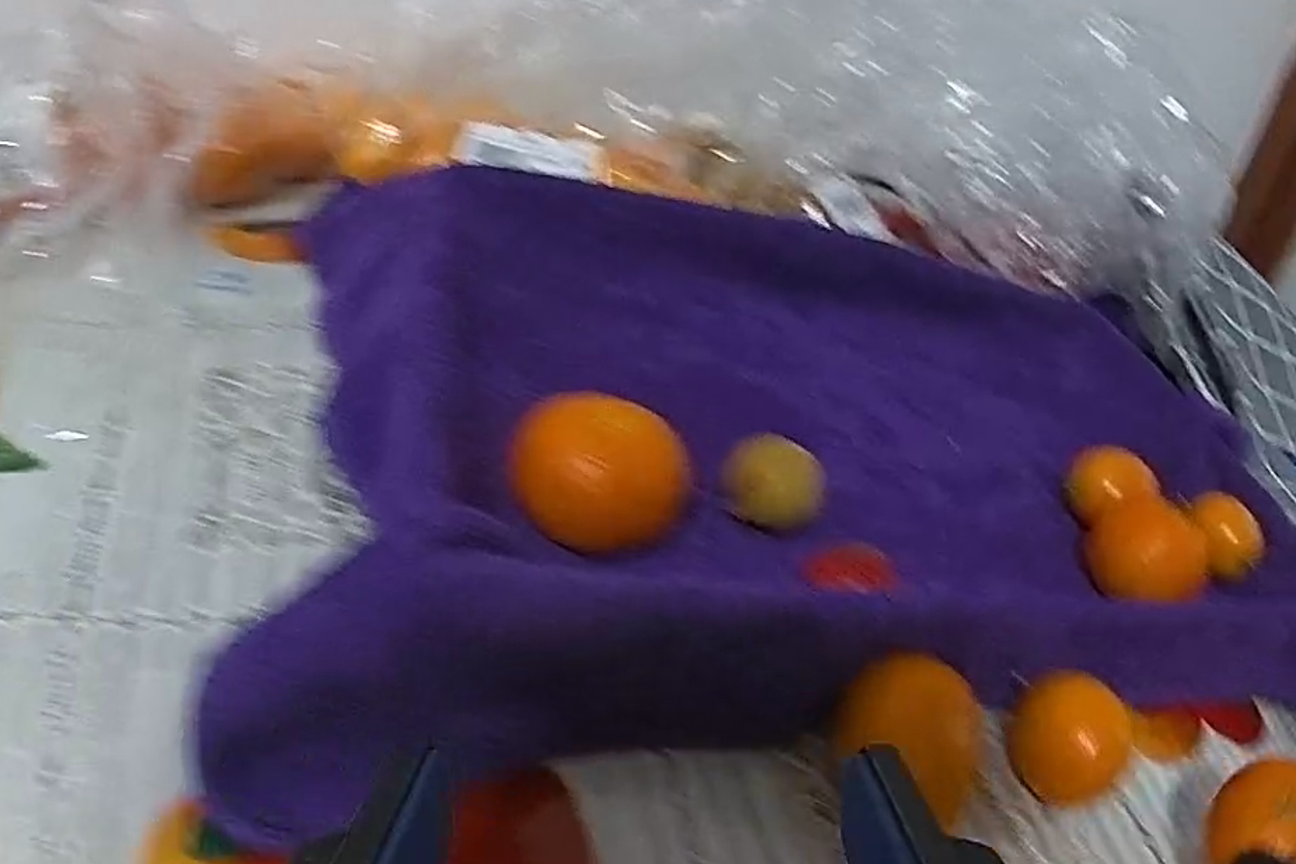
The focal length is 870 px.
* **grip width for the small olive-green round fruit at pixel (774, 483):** 3 cm
